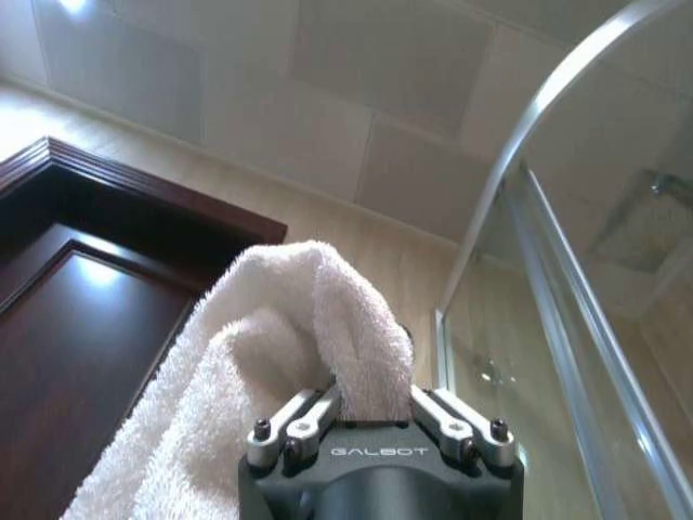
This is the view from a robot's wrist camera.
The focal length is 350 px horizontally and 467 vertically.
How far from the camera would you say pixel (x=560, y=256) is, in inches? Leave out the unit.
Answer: 23.9
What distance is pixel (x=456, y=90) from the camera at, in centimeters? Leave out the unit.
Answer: 112.5
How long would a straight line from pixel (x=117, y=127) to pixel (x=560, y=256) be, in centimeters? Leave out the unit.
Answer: 150.0
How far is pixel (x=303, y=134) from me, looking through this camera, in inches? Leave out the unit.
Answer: 49.9
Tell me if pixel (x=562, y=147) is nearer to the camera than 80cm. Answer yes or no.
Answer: No
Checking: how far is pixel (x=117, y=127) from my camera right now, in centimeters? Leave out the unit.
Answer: 133.5
